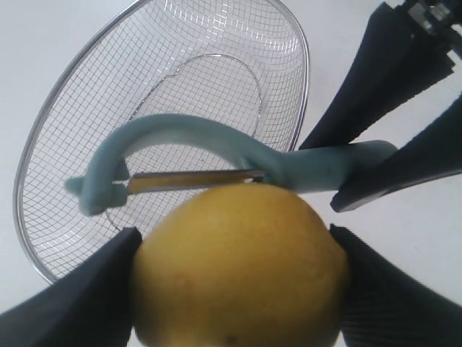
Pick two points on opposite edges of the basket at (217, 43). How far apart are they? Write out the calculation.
True span ~ 27.8 cm
Edges: (13, 190), (299, 26)
Span in pixels = sqrt((299 - 13)**2 + (190 - 26)**2) = 330 px
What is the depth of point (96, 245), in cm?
32.6
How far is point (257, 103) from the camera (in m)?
0.362
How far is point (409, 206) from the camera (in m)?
0.316
